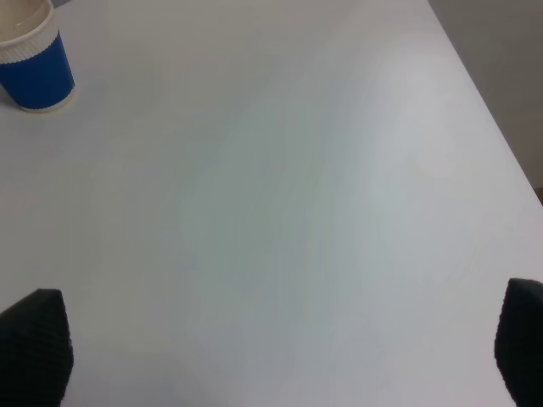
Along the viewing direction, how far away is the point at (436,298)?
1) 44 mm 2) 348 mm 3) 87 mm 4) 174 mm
2) 348 mm
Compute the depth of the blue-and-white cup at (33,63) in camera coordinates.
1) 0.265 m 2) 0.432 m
2) 0.432 m
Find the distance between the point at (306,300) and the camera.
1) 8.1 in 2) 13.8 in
2) 13.8 in
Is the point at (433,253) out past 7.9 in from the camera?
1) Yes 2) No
1) Yes
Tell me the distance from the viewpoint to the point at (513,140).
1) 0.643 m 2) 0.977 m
2) 0.977 m
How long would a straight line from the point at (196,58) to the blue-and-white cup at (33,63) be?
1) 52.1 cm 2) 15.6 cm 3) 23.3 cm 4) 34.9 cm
2) 15.6 cm
